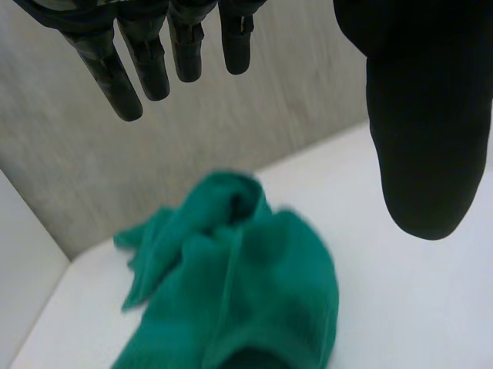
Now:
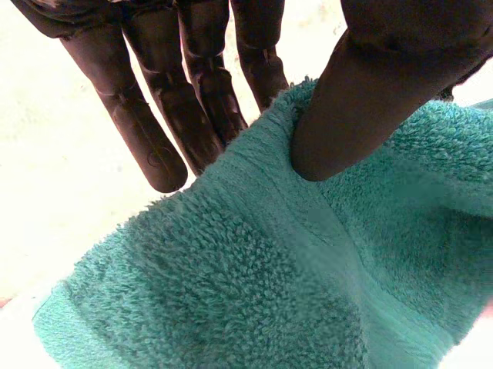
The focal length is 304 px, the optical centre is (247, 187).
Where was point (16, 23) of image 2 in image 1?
out of view
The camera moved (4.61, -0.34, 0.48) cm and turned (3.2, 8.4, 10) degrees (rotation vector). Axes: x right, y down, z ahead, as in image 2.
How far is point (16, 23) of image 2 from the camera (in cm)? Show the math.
In image 1: out of view, so can't triangulate
Depth ≈ 50.1 cm
